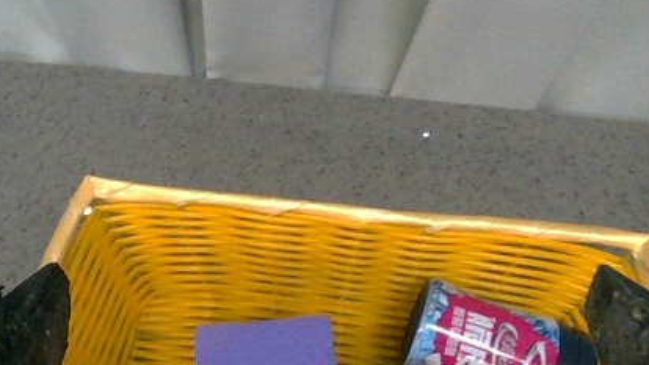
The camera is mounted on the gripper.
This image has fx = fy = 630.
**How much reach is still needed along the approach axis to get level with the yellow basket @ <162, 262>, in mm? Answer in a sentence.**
The forward offset of the yellow basket @ <162, 262> from the gripper's fingertips along the tool axis is 182 mm.

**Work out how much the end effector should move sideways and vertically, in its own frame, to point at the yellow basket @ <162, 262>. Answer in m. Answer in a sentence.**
The in-plane displacement from the gripper axis to the yellow basket @ <162, 262> amounts to 0.063 m left and 0.137 m down.

